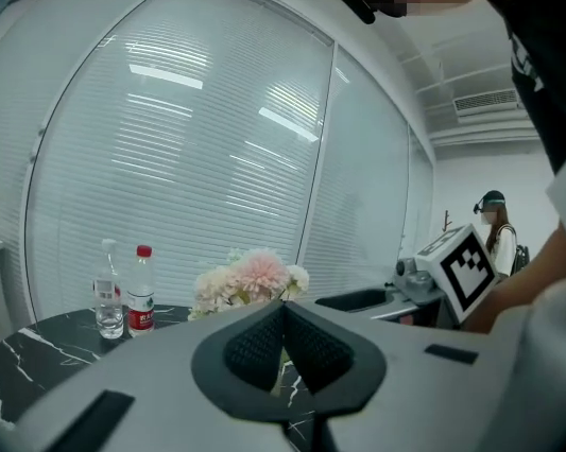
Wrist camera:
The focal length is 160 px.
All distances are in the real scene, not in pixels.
A straight line from the point at (188, 287) to the point at (204, 167) would be 0.422m long.
Along the camera's viewing axis, the flowers at pixel (249, 278) are 0.162m out.
The point at (303, 240) lies at a distance from the flowers at pixel (249, 278) of about 0.529m.
